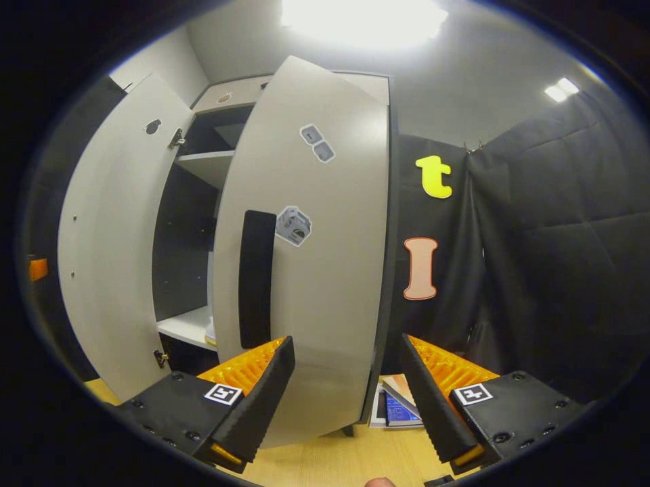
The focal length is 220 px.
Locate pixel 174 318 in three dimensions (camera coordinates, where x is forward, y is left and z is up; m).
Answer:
(0.432, 0.403, -0.216)

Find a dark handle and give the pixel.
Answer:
(255, 278)

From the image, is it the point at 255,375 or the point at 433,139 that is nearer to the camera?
the point at 255,375

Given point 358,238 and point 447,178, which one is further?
point 447,178

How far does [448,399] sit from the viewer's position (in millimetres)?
58

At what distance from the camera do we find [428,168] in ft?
3.104

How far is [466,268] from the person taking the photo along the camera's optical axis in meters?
0.845

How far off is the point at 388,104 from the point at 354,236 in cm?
35.5

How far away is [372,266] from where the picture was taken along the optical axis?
31.2 cm

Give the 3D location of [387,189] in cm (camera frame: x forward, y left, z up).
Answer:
(33.1, -10.0, 10.1)

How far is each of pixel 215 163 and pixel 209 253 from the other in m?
0.336

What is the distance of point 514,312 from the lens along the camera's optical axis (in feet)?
1.842

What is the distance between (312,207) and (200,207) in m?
0.439

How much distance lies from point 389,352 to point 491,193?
0.971 m

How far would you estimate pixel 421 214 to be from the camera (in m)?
0.911

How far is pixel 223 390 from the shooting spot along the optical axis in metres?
0.064

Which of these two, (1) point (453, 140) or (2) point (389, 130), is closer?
(2) point (389, 130)

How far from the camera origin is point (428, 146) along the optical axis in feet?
3.189
